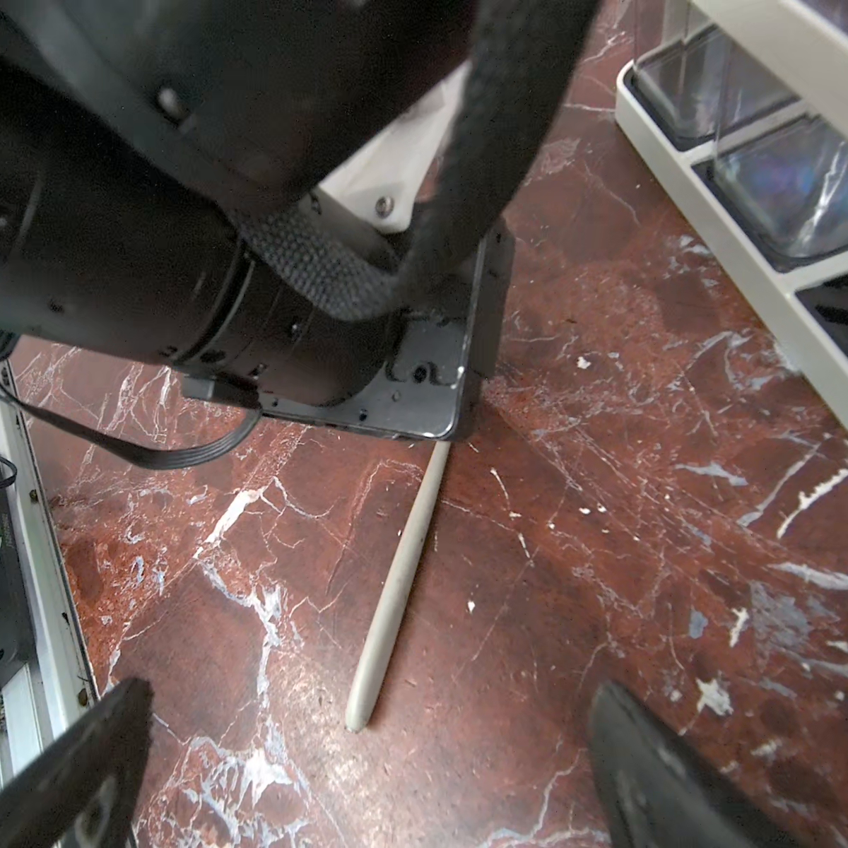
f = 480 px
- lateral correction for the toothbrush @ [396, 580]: Right
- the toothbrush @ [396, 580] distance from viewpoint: 211 millimeters
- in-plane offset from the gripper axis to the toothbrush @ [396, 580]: 13 millimeters to the right and 63 millimeters down
